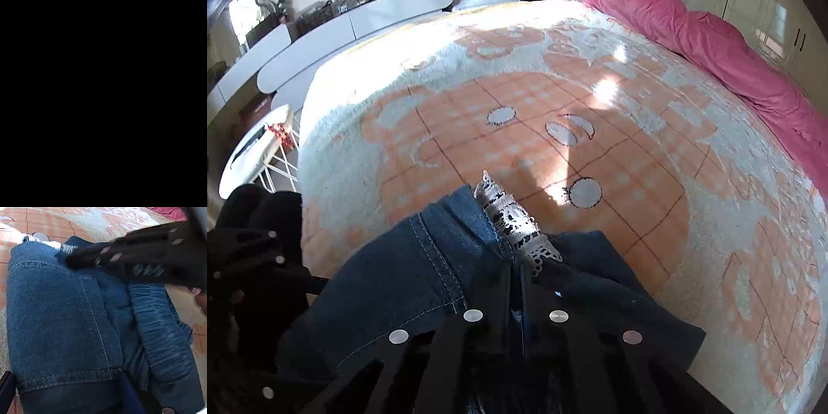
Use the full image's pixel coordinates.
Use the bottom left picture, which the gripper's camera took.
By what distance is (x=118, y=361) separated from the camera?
109 mm

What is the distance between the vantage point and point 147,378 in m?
0.12

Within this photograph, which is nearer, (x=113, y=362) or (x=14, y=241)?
(x=113, y=362)

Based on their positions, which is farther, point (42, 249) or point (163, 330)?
point (42, 249)

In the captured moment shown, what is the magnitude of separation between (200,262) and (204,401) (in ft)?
0.58

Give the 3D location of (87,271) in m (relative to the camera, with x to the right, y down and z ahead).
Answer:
(-0.013, -0.033, 0.155)

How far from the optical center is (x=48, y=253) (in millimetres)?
154

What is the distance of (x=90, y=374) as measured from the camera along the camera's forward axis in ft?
0.32

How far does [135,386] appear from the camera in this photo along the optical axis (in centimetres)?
9.3

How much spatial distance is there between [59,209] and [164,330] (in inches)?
12.96

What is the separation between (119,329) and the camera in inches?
4.95

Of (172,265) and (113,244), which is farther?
(113,244)

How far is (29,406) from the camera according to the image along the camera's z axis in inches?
3.47

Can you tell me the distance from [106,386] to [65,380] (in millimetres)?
24

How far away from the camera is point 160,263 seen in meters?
0.10

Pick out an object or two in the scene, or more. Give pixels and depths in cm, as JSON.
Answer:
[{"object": "elastic waistband", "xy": [162, 325], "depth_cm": 12.7}, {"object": "blue denim pants", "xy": [66, 325], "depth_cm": 11.1}]

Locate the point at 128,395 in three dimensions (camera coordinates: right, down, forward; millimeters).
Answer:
(15, 44, 90)

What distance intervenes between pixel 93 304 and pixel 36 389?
0.07 metres
